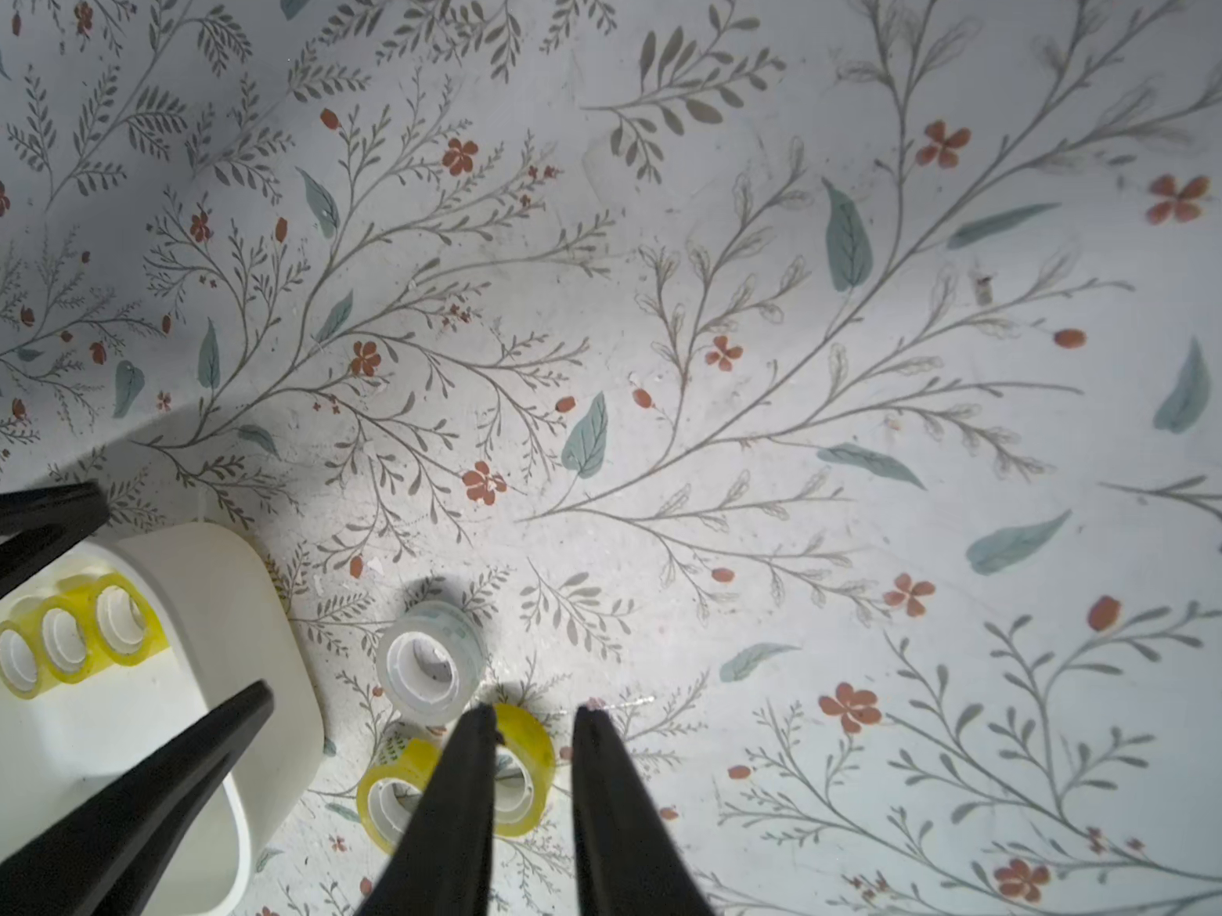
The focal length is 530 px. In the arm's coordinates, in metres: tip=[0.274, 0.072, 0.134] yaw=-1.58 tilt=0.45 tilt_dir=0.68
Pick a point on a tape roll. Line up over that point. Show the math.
Tape roll: at (428, 663)
Spot straight below the gripper: (633, 531)
Offset right in the picture ≈ -0.094 m
Offset up in the picture ≈ -0.069 m
Picture right, in the arm's axes = (cos(yaw), sin(yaw)) = (cos(-1.58), sin(-1.58)) = (-0.009, -1.000)
Picture up, in the arm's axes = (-sin(yaw), cos(yaw)) = (1.000, -0.009)
Move = offset right × picture right + offset up × picture up = -0.094 × (-0.009, -1.000) + (-0.069) × (1.000, -0.009) = (-0.068, 0.095) m
Goal = tip + move = (0.274, 0.072) + (-0.068, 0.095) = (0.206, 0.167) m
Length of the move = √((-0.068)² + 0.095²) = 0.117 m
Lined up before moving (within 0.02 m)? 0.117 ≥ 0.02, so no
